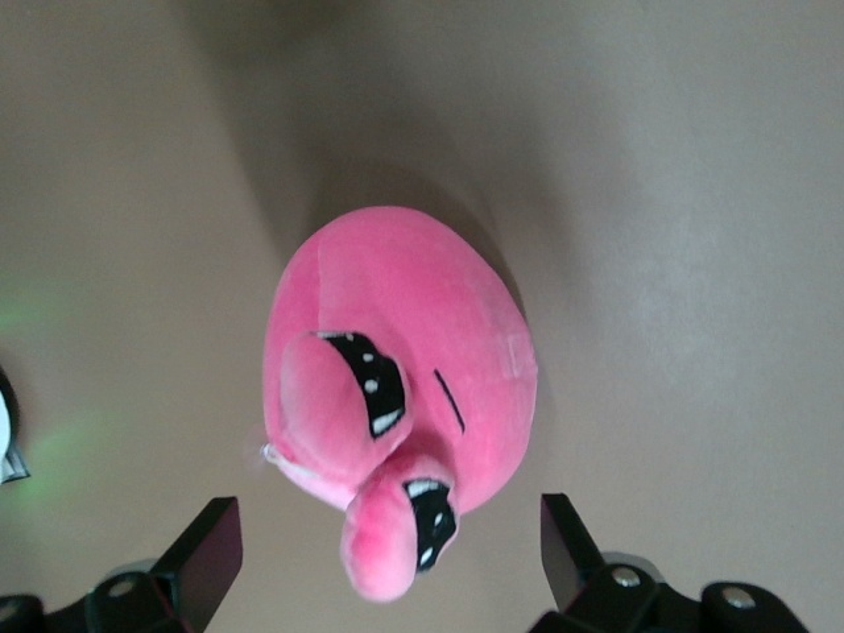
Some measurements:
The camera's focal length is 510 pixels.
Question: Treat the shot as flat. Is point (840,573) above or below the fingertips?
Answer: In the shot, point (840,573) is below the fingertips.

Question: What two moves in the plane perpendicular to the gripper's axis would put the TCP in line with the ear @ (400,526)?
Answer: You'd move 1 millimetre right and 25 millimetres down.

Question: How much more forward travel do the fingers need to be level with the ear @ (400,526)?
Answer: The ear @ (400,526): 31 millimetres.

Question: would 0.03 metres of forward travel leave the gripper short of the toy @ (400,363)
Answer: yes

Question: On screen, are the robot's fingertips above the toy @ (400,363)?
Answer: No.

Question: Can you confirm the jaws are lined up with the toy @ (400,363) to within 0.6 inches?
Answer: no

